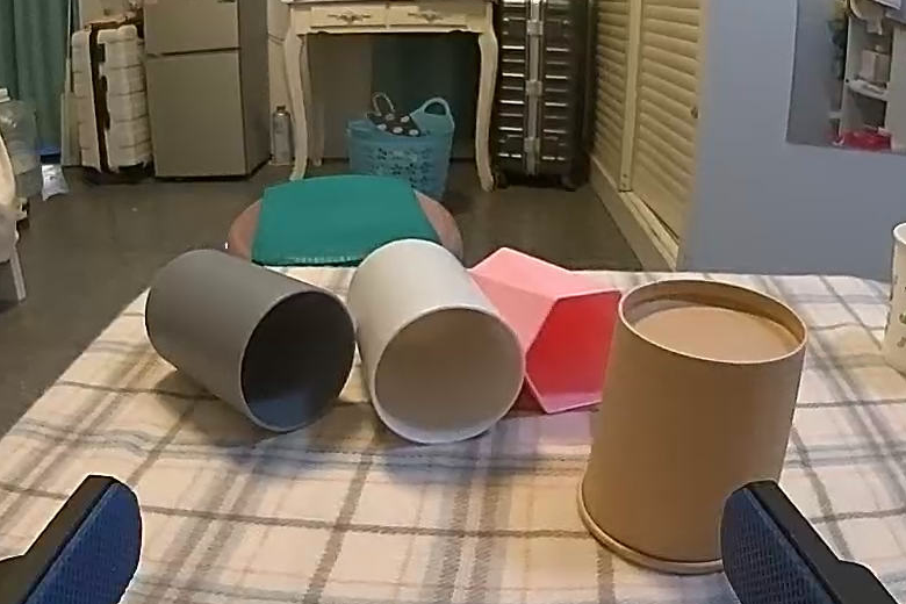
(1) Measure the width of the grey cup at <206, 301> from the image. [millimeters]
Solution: About 63 mm, judging by the image.
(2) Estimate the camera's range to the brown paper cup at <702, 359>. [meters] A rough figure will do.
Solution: 0.22 m, roughly.
